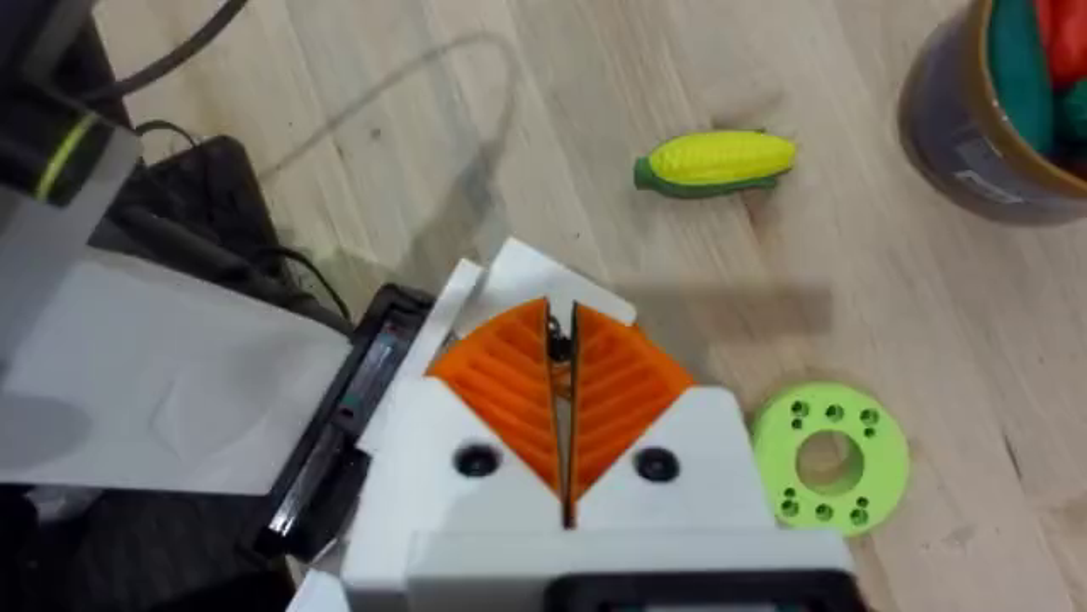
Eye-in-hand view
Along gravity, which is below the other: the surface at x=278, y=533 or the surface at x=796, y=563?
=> the surface at x=278, y=533
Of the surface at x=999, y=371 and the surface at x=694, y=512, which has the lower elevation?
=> the surface at x=999, y=371
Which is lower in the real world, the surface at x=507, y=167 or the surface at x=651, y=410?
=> the surface at x=507, y=167
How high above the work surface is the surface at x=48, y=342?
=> around 0.263 m
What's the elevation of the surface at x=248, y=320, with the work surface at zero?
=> around 0.223 m
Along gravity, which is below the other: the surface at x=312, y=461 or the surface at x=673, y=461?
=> the surface at x=312, y=461
